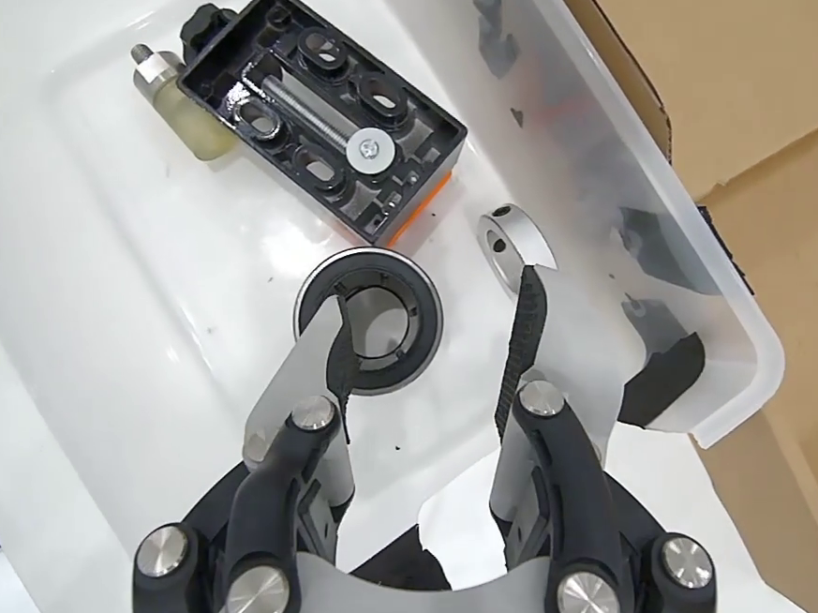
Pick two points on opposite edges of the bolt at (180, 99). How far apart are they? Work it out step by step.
Physical size ~ 6.7 cm
Edges: (135, 46), (225, 153)
Size in pixels = sqrt((225 - 135)**2 + (153 - 46)**2) = 140 px
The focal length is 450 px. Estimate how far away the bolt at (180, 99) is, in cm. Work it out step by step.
Distance = focal length * physical size / size in pixels = 450 * 6.7 / 140 = 21.5 cm
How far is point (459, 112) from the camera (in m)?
0.224
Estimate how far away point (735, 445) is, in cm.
20.0
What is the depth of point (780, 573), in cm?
21.4
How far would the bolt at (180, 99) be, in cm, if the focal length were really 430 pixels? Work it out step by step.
Distance = focal length * physical size / size in pixels = 430 * 6.7 / 140 = 20.6 cm
